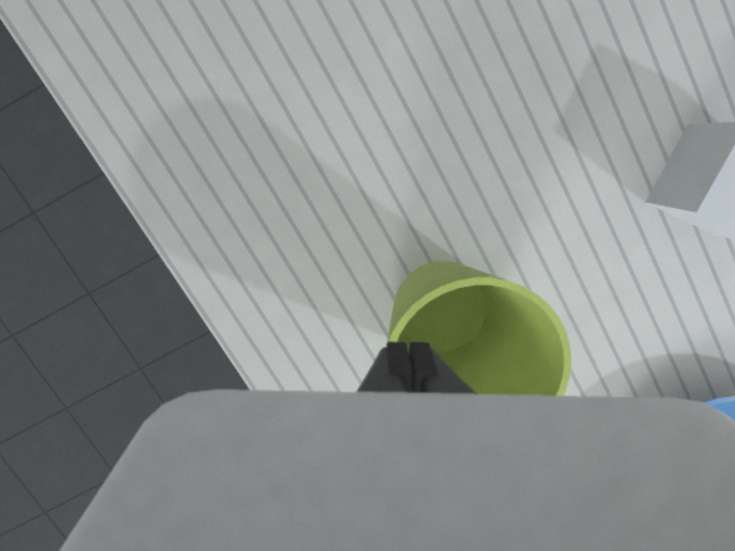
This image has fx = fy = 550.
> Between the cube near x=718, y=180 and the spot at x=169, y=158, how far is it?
Around 258 mm.
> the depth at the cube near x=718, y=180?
Its depth is about 245 mm.
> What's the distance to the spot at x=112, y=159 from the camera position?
I'd estimate 274 mm.
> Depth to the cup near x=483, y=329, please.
The camera is 295 mm from the cup near x=483, y=329.
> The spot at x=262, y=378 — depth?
The spot at x=262, y=378 sits about 305 mm away.
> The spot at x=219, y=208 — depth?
About 282 mm from the camera.
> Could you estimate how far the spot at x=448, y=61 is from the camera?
The camera is 269 mm from the spot at x=448, y=61.
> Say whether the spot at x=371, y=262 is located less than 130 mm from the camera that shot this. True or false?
false
